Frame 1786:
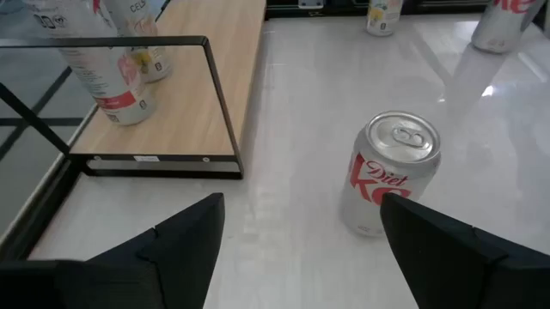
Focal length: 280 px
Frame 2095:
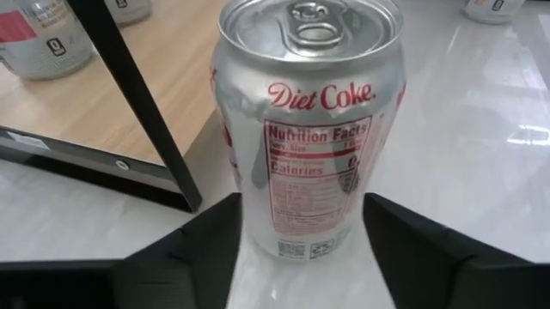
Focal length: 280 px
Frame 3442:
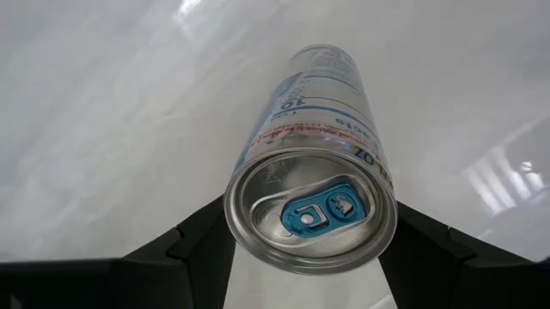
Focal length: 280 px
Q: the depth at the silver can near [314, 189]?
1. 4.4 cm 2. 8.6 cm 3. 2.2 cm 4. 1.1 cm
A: 2
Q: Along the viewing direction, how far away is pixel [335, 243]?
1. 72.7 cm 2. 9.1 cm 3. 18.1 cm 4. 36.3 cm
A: 2
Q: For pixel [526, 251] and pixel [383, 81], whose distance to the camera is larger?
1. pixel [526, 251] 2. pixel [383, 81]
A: 1
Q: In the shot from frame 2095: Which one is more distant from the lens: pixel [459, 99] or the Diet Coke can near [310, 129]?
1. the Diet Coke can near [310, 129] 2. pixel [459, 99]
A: 2
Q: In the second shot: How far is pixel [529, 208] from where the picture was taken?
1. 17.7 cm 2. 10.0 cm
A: 1
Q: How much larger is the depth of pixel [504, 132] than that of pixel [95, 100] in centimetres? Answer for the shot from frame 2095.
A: 3.2 cm
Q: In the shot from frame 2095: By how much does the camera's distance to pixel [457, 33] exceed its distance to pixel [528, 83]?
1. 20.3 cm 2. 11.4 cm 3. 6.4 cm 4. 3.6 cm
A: 3
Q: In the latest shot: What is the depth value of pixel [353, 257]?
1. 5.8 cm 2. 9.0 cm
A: 2
